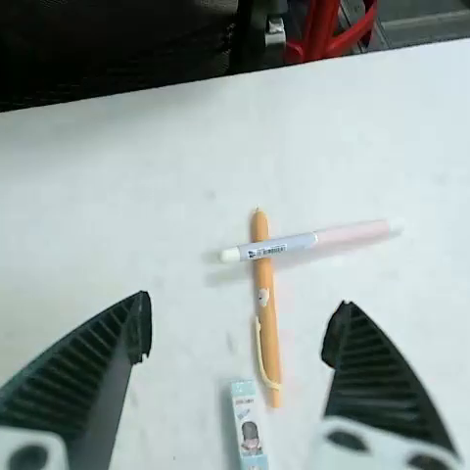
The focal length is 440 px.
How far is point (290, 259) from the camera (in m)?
0.336
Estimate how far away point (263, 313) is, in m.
0.315
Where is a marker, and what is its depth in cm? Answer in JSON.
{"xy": [363, 230], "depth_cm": 33.7}
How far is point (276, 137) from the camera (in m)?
0.375
